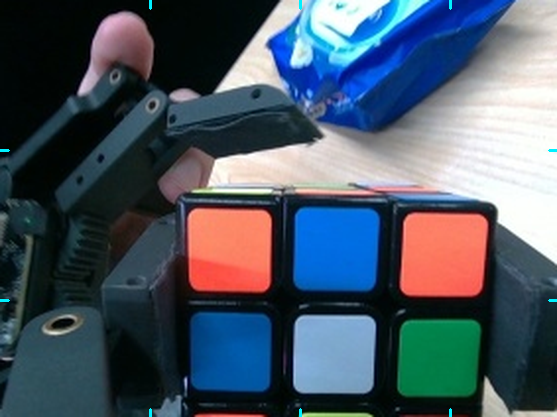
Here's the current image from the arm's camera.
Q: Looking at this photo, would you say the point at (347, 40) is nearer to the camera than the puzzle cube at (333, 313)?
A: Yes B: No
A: B
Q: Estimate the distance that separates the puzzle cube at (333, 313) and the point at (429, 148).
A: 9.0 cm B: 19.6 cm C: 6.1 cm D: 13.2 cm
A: B
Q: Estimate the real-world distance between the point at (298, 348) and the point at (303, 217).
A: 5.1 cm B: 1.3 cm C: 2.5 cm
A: C
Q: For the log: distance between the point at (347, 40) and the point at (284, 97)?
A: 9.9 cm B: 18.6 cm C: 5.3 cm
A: B
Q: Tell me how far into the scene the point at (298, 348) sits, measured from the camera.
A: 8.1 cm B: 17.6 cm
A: A
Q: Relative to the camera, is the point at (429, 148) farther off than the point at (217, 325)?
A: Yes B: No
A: A
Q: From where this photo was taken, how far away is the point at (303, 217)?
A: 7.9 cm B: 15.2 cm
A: A
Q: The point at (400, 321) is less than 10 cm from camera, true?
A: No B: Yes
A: B
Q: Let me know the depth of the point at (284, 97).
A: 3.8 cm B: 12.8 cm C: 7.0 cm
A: B
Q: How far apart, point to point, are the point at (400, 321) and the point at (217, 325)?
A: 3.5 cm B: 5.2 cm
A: A
